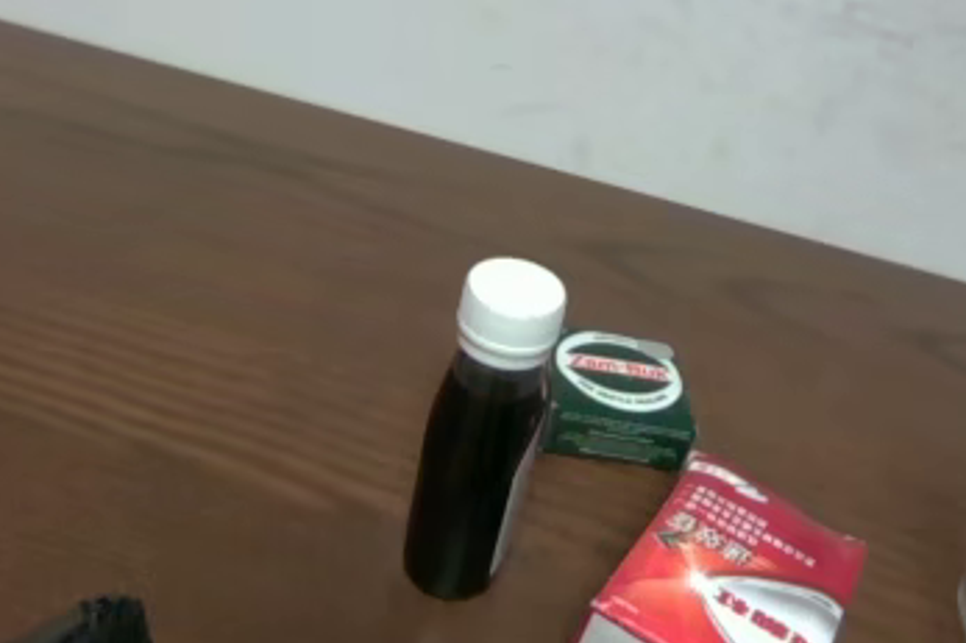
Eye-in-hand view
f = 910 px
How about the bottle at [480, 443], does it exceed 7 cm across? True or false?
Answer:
false
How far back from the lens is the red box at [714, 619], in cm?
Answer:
27.3 cm
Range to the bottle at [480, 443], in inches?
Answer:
10.5 in
